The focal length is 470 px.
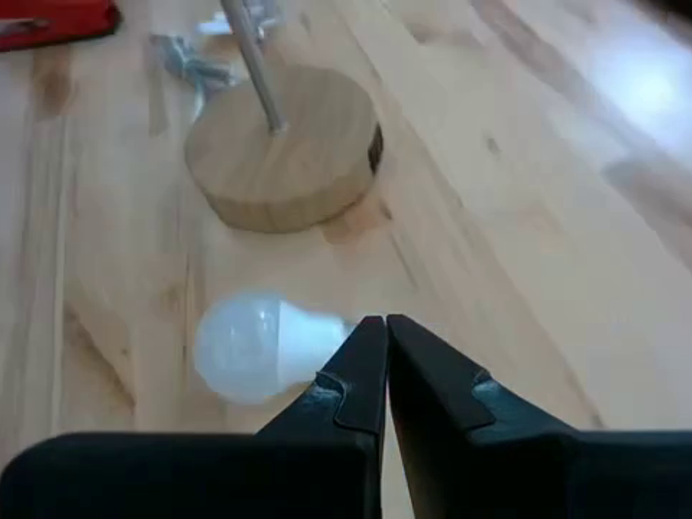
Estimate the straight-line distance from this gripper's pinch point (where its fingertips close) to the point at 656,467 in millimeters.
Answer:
75

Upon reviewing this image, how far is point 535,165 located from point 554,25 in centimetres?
16.5

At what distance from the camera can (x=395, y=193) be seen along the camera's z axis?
1.073ft

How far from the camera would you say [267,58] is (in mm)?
440

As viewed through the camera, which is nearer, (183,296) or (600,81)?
(183,296)

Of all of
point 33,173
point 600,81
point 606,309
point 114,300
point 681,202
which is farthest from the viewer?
point 33,173

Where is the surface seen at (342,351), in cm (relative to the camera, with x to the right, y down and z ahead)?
(-0.1, 1.6, 8.5)

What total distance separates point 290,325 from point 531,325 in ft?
0.44

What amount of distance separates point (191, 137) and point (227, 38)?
0.18 meters

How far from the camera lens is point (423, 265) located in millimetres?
293

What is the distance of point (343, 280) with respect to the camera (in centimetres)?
29.7

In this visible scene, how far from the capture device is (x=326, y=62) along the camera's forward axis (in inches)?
16.61

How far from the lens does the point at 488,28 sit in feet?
1.35

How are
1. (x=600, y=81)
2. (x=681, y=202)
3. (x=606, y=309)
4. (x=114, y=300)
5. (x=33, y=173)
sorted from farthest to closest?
(x=33, y=173), (x=600, y=81), (x=114, y=300), (x=681, y=202), (x=606, y=309)

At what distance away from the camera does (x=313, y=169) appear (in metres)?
0.31

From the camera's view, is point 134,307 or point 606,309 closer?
point 606,309

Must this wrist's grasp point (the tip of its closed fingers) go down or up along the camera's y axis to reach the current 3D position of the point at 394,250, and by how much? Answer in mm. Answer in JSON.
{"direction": "up", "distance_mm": 23}

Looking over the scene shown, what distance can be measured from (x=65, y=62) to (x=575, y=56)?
50.4 cm

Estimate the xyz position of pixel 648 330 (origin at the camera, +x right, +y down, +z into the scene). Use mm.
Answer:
(162, 38, 248)

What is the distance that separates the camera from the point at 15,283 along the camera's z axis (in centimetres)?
34.4

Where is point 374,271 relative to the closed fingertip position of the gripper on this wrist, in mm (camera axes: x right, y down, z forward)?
(5, -10, 188)

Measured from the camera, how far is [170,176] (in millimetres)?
376

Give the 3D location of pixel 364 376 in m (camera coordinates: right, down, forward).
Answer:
(0.003, 0.019, 0.075)

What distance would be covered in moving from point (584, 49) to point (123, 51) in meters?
0.45

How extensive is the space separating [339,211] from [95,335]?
0.18 m

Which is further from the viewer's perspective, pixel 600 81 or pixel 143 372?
pixel 600 81

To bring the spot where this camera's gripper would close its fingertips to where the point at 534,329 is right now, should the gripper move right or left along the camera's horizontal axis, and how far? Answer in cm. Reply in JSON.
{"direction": "right", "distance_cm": 9.2}
